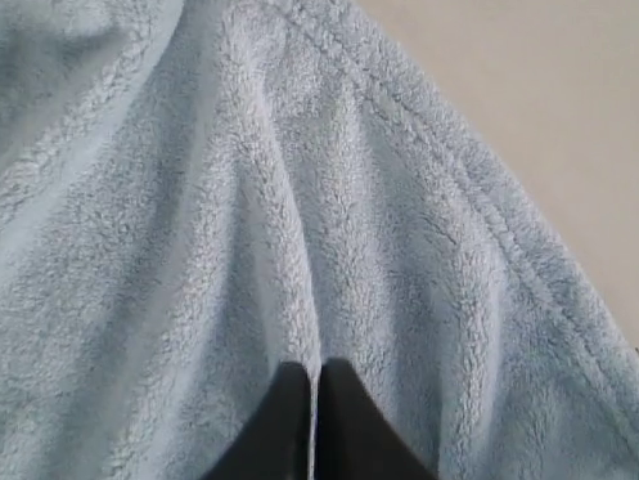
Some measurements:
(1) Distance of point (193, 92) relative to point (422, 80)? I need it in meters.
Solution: Approx. 0.090 m
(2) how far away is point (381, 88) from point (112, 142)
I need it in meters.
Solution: Approx. 0.105 m
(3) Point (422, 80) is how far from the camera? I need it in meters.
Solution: Approx. 0.252 m
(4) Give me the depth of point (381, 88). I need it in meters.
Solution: Approx. 0.252 m
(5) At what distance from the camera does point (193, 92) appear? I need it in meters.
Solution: Approx. 0.241 m
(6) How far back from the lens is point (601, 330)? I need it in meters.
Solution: Approx. 0.256 m
